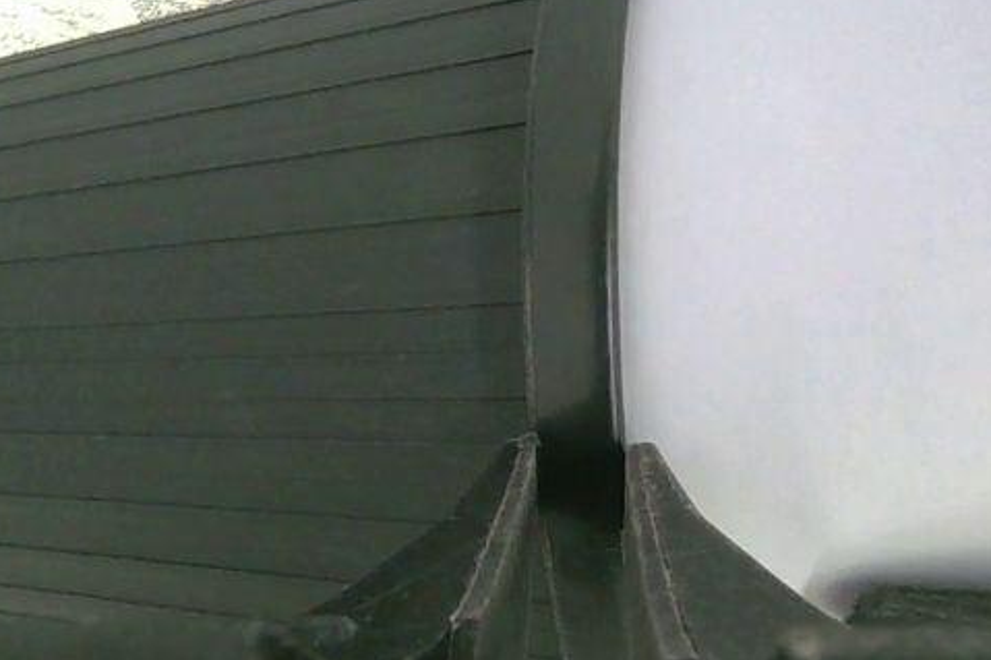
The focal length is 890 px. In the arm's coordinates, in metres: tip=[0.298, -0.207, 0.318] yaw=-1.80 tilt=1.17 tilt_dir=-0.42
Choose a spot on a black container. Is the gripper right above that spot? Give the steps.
Black container: pixel (129, 270)
Where the gripper would land: (580, 458)
Error right in the picture ≈ -0.076 m
Error up in the picture ≈ 0.042 m
Picture right, in the arm's axes = (cos(yaw), sin(yaw)) = (cos(-1.80), sin(-1.80)) = (-0.227, -0.974)
Picture up, in the arm's axes = (-sin(yaw), cos(yaw)) = (0.974, -0.227)
Move = error right * picture right + error up * picture up = -0.076 * (-0.227, -0.974) + 0.042 * (0.974, -0.227) = (0.058, 0.064) m
New position = tip + move = (0.298, -0.207) + (0.058, 0.064) = (0.356, -0.143) m
Length of the move = sqrt(0.058^2 + 0.064^2) = 0.086 m
Lined up (within 0.02 m)? 0.086 >= 0.02, so no
